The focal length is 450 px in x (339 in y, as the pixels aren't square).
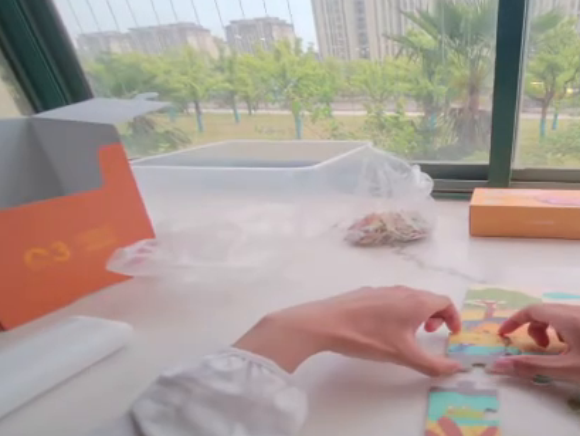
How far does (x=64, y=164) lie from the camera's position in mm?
651

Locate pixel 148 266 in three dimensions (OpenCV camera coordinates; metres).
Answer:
(-0.139, 0.070, 0.530)

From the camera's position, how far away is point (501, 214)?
1.939 ft

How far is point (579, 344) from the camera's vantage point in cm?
26.6

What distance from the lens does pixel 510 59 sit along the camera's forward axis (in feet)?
2.215

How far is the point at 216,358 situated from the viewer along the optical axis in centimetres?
28.4

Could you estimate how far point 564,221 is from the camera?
1.832 ft

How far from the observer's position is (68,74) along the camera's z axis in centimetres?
112.1

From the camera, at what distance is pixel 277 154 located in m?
0.774

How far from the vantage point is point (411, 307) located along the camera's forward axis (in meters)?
0.331

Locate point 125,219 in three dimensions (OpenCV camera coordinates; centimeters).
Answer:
(-18.1, 0.8, 61.6)

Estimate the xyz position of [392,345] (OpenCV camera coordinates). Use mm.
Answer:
(72, 122, 309)
